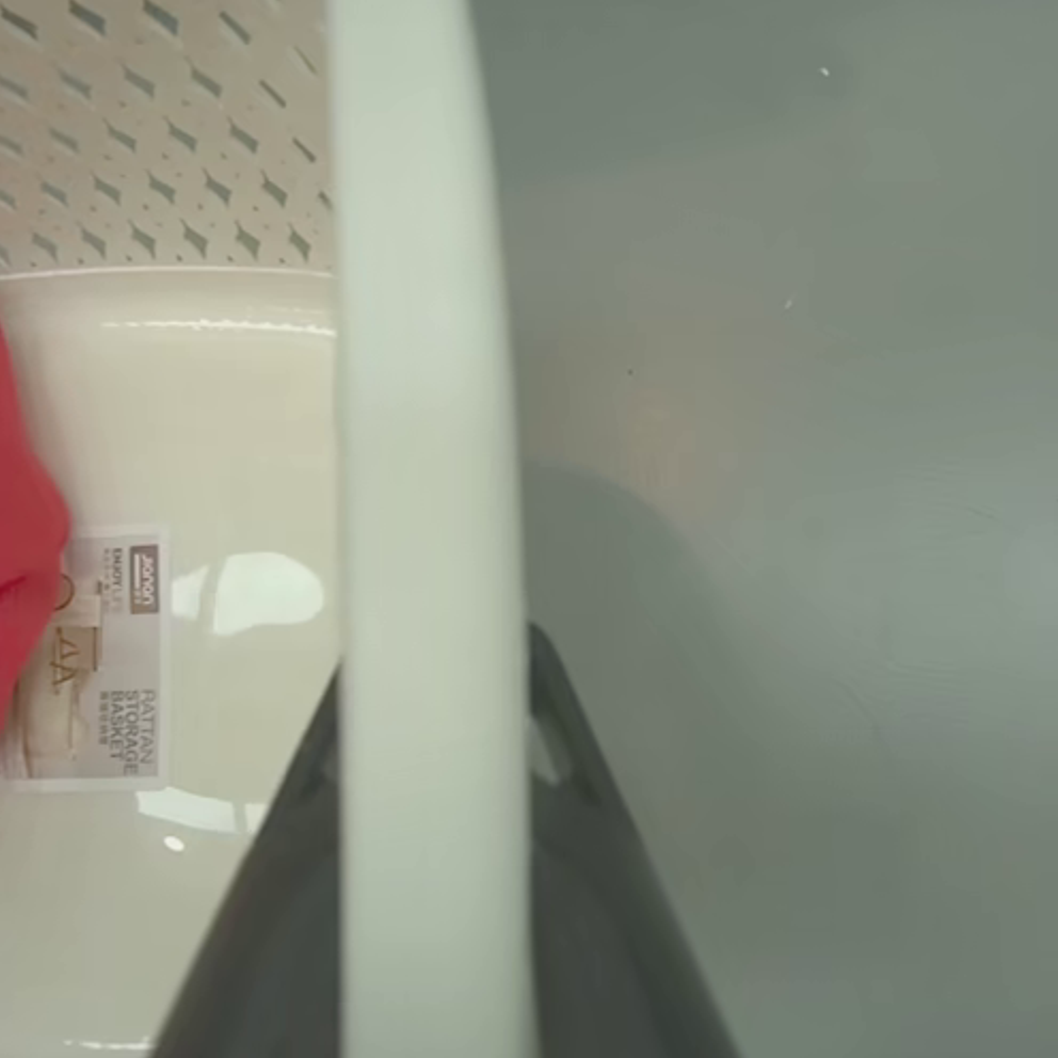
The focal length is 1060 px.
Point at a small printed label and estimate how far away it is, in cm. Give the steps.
Location: (88, 719)
Edges: (73, 538), (73, 788)
Size in pixels = 788 - 538 = 250 px
Actual size ≈ 5.6 cm
Depth = focal length × actual size / size in pixels = 1060 × 5.6 / 250 = 23.7 cm
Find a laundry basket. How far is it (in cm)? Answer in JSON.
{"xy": [39, 11], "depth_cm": 16.8}
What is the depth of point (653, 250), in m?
0.212
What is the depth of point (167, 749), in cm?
23.5
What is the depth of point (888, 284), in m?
0.200
